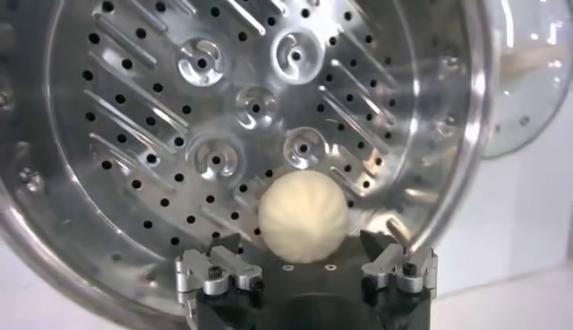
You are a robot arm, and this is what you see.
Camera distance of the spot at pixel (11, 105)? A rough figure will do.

The spot at pixel (11, 105) sits about 7 inches away.

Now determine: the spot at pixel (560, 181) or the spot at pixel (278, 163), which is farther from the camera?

My answer is the spot at pixel (560, 181).

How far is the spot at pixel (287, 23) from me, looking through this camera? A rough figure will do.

Close to 9 inches.

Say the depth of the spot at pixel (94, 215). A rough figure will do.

The camera is 9 inches from the spot at pixel (94, 215).

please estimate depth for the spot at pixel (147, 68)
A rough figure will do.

I'd estimate 8 inches.

